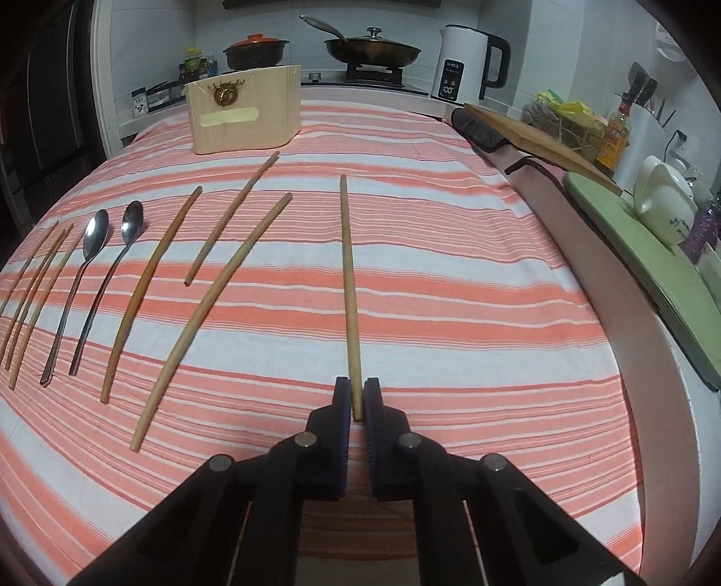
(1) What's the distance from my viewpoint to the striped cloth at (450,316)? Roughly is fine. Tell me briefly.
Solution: Somewhere near 160 mm.
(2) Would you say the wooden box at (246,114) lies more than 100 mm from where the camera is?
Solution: yep
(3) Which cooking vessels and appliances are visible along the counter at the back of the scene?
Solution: A pot with an orange lid, a lidded pan, a stove and an electric kettle
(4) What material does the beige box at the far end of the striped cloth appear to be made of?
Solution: Wood
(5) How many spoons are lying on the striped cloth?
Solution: Two
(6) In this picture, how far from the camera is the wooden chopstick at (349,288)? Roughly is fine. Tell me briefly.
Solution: Looks like 169 mm.
